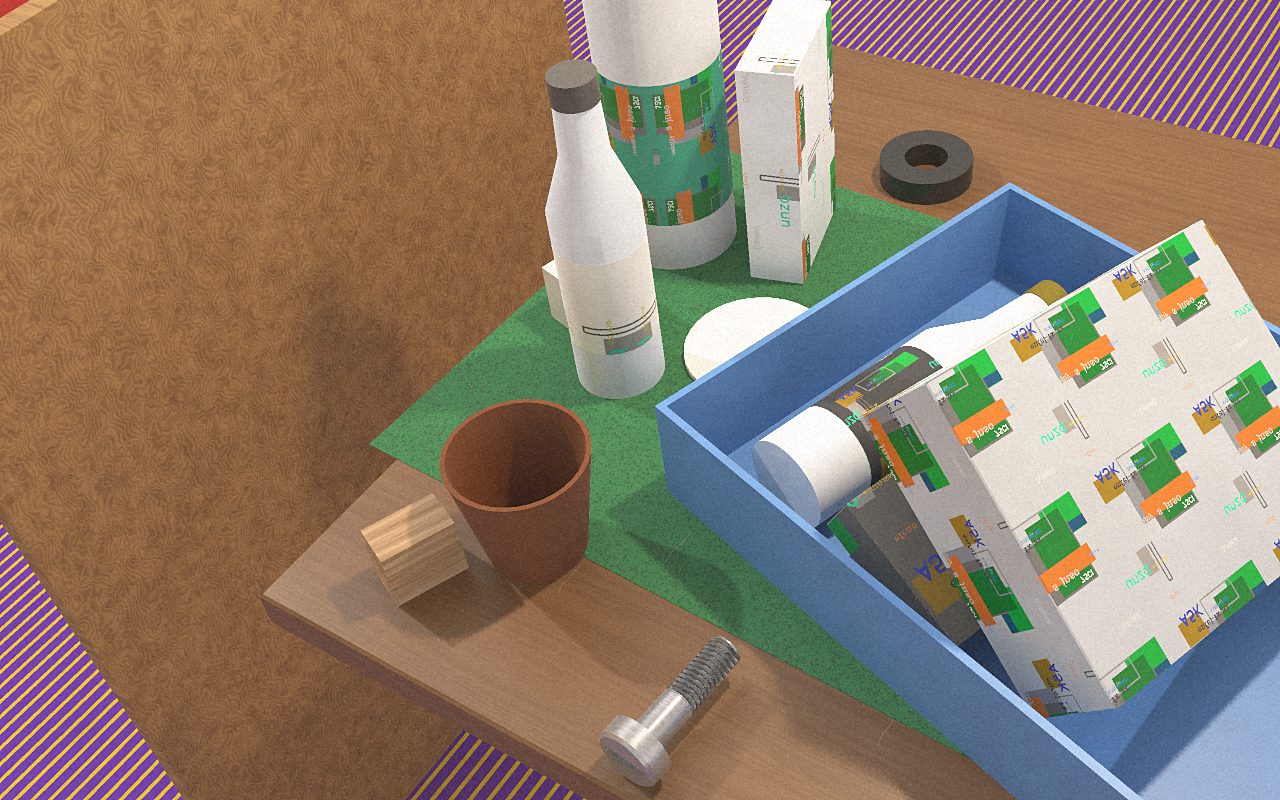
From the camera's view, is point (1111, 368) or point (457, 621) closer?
point (1111, 368)

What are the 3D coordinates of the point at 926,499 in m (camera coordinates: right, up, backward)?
(0.141, -0.049, -0.703)

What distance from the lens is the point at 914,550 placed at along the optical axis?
0.756m

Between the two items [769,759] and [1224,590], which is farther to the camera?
[769,759]

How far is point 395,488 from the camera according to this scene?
3.001 feet

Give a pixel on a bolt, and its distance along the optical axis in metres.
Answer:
(666, 715), 0.738 metres

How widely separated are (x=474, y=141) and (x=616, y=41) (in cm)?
46.6

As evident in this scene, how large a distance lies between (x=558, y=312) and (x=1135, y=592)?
465 millimetres

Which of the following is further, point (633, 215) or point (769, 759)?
point (633, 215)

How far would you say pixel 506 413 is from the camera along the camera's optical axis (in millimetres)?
844

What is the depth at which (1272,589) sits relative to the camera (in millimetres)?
779

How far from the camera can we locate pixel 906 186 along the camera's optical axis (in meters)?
1.053

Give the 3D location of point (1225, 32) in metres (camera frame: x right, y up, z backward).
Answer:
(1.058, 0.664, -2.574)

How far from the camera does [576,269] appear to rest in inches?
34.44

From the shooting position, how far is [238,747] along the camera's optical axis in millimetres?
1360

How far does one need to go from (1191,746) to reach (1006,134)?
0.547 meters

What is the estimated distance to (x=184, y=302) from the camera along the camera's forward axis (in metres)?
1.120

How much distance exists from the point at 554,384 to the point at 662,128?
0.612 ft

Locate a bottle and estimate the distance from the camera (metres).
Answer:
(600, 244), 0.857 metres
